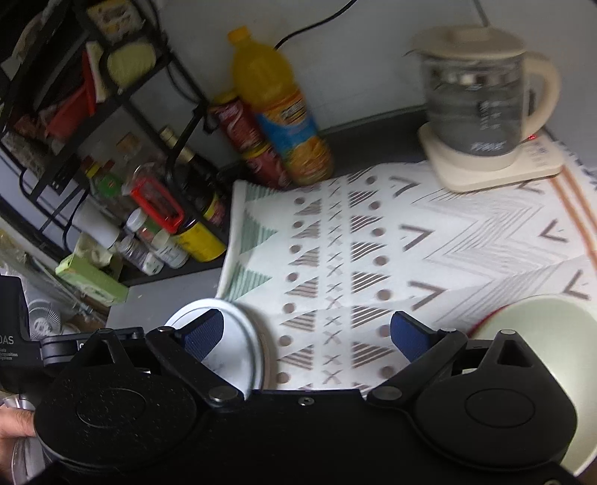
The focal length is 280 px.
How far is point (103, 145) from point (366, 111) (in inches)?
20.53

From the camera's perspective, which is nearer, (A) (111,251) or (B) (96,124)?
(B) (96,124)

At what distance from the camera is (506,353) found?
71mm

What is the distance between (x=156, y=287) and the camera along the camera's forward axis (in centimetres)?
48.8

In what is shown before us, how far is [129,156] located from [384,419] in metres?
0.383

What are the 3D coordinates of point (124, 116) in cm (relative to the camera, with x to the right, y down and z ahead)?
(-33.9, -24.3, 39.5)

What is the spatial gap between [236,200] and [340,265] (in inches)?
7.28

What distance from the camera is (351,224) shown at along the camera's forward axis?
1.239 ft

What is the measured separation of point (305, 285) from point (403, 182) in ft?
0.647

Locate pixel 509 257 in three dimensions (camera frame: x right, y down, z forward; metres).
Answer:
(0.233, 0.013, 0.256)

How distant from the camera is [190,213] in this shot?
0.326 metres

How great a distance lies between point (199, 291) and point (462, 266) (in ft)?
1.277

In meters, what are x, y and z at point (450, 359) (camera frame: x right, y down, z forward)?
(0.043, 0.033, 0.070)

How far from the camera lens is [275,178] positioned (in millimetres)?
463

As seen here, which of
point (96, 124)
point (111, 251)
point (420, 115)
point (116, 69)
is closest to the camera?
point (116, 69)

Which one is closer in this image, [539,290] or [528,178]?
[539,290]

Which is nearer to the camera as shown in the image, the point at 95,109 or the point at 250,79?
the point at 95,109

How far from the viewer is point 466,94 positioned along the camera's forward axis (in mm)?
231

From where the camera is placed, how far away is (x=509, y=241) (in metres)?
0.265

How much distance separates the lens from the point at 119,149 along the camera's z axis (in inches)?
11.41

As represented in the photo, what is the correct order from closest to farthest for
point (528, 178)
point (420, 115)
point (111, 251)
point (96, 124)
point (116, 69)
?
point (116, 69) < point (96, 124) < point (528, 178) < point (420, 115) < point (111, 251)

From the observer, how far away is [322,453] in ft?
0.131

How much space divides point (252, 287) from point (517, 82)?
435 millimetres
